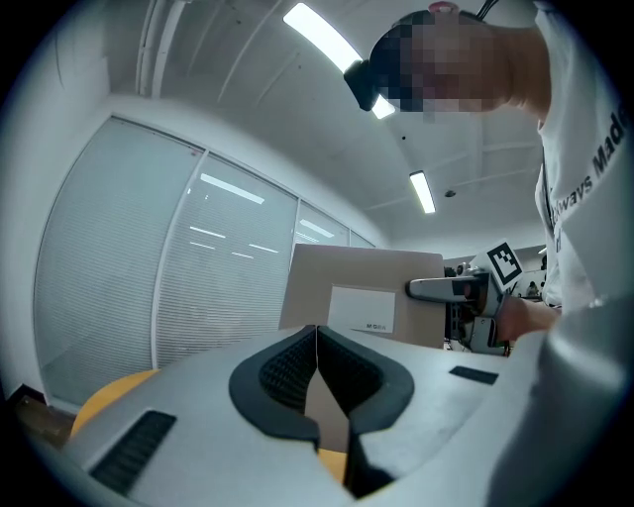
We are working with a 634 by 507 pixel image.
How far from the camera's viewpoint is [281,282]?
1.467 m

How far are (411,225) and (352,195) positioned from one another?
7.286ft

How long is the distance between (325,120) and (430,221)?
357.9 cm

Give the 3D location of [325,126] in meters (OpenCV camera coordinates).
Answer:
(0.117, -1.977, 1.918)

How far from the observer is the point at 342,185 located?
103.07 inches

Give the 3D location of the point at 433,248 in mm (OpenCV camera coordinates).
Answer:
(2991, -121, 3310)

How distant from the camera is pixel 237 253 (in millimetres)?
1189

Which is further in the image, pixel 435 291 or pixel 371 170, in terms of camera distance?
pixel 371 170

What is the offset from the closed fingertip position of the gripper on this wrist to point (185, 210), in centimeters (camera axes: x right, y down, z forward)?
(-102.8, -38.1, 80.0)

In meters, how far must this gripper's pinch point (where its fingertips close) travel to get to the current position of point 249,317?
1.333

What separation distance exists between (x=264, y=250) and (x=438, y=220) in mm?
4323

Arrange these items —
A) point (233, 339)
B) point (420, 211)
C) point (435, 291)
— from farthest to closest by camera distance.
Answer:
point (420, 211) → point (233, 339) → point (435, 291)

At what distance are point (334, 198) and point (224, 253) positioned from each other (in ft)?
6.112

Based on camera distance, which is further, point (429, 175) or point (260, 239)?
point (429, 175)

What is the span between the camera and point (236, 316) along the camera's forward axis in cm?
110.2

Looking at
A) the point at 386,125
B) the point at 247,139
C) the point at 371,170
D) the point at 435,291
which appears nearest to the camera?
the point at 435,291

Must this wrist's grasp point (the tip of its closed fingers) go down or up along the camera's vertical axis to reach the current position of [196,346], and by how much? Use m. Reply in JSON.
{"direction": "down", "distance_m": 0.654}

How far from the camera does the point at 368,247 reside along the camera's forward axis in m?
2.958

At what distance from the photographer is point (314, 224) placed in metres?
1.924

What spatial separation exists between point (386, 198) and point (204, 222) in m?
3.694

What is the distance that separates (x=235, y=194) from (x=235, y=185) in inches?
3.61

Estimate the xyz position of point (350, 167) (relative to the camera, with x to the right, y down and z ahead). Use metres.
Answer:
(0.635, -1.675, 2.676)

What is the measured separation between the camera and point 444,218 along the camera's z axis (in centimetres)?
324.0

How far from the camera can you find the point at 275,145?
5.299 feet

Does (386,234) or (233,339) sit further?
(386,234)

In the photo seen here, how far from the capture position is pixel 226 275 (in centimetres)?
109.9

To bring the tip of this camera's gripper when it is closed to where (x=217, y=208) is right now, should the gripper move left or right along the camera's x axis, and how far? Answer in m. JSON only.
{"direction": "left", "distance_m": 0.856}
